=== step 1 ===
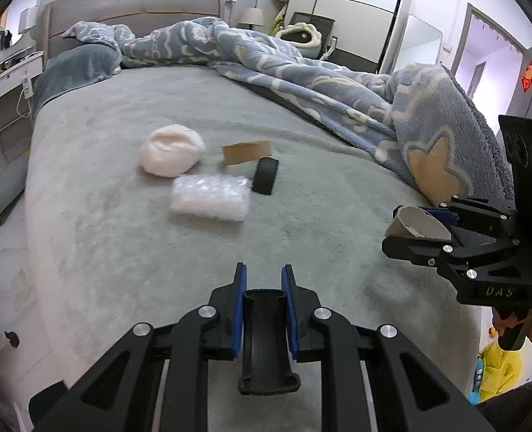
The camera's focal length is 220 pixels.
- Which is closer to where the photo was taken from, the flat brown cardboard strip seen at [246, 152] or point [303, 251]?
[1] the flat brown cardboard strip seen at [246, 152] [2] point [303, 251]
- 2
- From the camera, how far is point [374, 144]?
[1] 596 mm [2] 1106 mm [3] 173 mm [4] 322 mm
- 4
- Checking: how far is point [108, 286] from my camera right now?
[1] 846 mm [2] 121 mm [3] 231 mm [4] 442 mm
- 2
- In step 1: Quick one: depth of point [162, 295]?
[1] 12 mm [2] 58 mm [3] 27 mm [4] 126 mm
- 4
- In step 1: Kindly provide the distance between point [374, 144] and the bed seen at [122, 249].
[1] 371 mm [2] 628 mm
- 1
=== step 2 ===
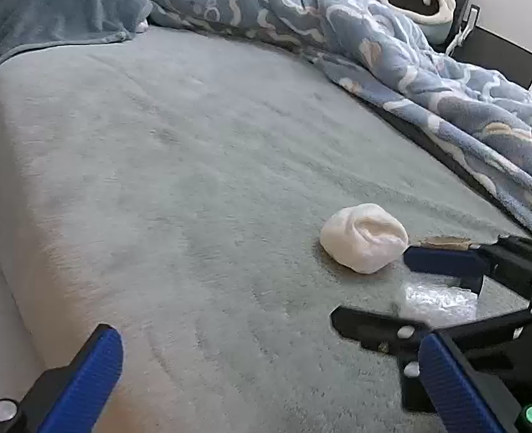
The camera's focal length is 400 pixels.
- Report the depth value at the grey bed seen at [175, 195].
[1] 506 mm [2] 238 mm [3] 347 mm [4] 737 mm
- 3
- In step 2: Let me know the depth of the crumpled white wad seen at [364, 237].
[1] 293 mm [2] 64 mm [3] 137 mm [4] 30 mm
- 1
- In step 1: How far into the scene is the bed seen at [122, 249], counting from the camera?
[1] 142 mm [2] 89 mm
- 1
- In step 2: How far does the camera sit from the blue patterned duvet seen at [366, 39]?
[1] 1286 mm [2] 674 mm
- 2
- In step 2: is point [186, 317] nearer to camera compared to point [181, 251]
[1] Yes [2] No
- 1
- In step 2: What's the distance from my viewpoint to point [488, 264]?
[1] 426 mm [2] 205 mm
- 2
